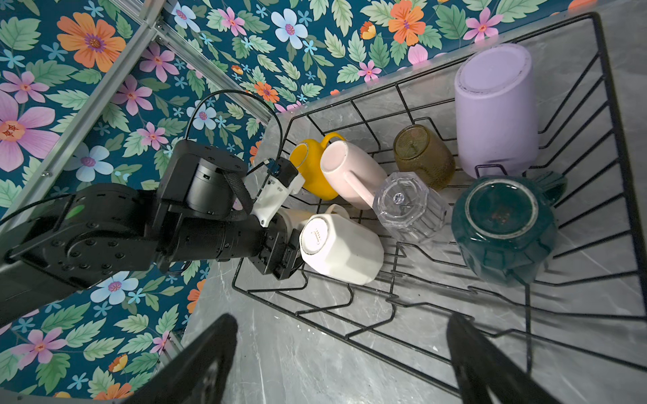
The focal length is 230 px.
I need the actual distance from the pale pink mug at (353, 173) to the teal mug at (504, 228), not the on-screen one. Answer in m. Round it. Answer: roughly 0.19 m
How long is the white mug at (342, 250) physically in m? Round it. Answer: Roughly 0.12 m.
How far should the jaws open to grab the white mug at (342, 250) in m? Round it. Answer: roughly 0.08 m
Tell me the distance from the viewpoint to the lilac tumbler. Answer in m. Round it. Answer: About 0.23 m from the camera.
